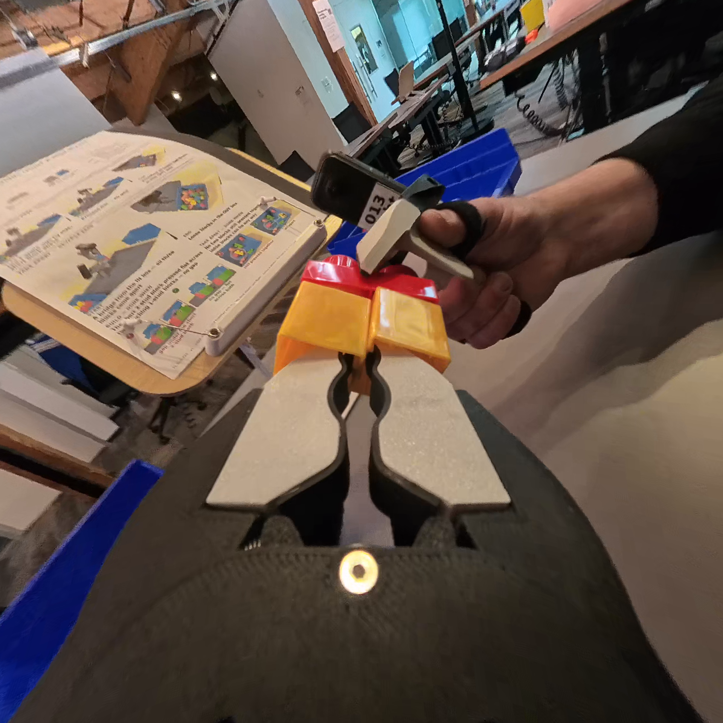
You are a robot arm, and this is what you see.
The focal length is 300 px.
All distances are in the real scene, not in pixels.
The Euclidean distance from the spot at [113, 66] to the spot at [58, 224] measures 6.80 m.
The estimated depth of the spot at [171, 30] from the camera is 4.20 m.
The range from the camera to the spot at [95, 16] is 3.48 m.
